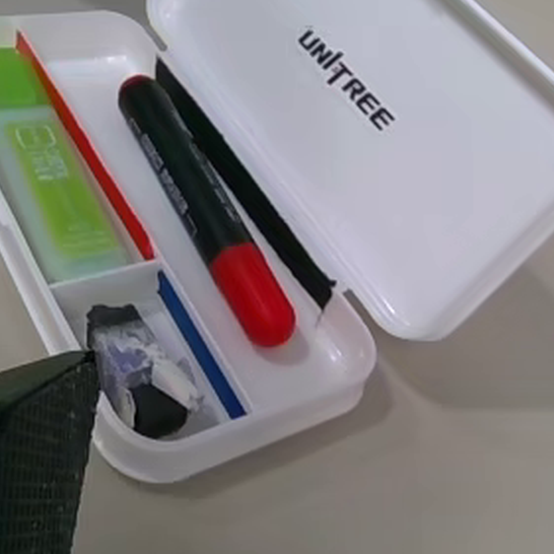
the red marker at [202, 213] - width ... 0.8 inches
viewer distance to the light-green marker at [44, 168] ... 10.8 inches
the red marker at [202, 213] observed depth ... 11.2 inches
